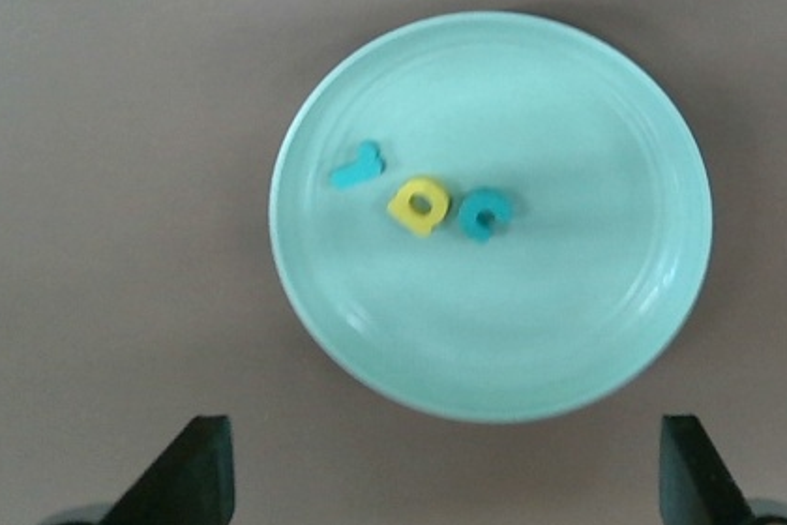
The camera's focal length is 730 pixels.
[request] How long is a straight line from the fingertips to the green plate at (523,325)? Report lengths in mm. Digits only.
[reply] 192
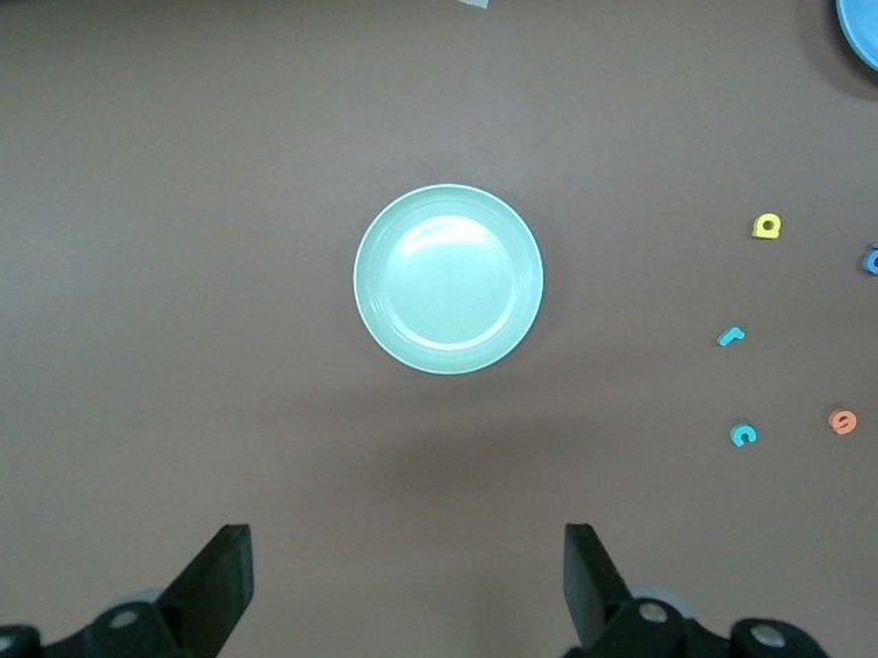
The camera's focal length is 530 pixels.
[request] How long is a straight line from the fingertips to the green plate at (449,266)? Report lengths in mm. Digits only.
[reply] 426
